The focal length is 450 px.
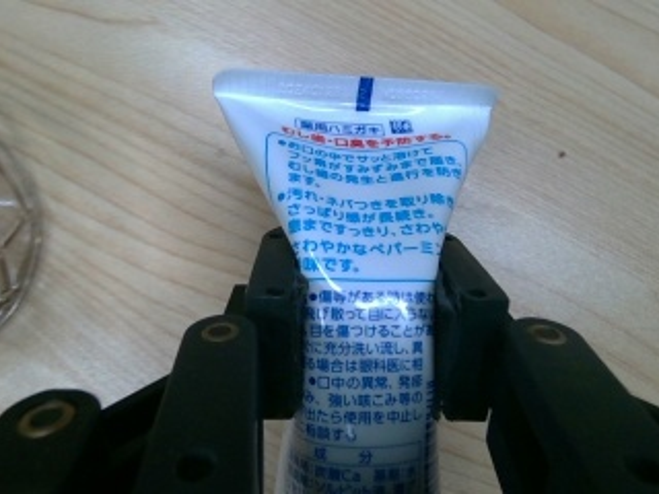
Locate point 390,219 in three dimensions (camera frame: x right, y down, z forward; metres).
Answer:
(0.011, -0.005, 0.081)

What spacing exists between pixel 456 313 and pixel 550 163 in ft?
0.251

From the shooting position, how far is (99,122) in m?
0.121

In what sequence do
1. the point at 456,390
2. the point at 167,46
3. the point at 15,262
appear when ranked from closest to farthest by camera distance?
the point at 456,390 < the point at 15,262 < the point at 167,46

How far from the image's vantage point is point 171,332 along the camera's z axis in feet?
0.382

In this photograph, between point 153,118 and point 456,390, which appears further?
point 153,118

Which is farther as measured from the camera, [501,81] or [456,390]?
[501,81]

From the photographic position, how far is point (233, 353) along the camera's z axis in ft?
0.213

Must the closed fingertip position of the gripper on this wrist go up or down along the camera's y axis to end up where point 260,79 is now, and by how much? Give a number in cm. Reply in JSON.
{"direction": "up", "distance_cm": 3.8}

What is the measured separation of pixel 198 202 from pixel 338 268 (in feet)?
0.191

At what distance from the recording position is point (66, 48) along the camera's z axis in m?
0.123

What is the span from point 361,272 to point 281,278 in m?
0.014

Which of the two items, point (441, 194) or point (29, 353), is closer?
point (441, 194)

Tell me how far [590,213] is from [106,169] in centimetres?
13.5

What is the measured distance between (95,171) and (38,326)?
0.043 metres

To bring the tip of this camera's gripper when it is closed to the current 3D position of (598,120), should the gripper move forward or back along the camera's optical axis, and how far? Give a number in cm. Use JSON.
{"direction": "forward", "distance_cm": 1.8}

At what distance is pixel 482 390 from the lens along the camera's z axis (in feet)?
0.254

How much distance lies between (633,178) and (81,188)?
154 mm

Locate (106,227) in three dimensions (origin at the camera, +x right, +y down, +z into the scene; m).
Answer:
(-0.060, -0.005, 0.118)

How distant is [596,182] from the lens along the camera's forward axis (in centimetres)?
12.8

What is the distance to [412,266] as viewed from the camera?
79 mm

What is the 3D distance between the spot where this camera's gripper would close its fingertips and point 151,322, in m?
0.055

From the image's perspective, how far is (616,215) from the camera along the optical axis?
0.128 m

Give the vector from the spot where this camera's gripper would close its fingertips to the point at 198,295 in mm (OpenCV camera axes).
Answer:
(-41, 6, 5)

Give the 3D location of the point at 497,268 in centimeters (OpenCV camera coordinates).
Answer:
(4.6, 0.6, 12.4)

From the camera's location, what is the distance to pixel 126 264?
11.8cm

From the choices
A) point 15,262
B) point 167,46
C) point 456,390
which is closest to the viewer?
point 456,390
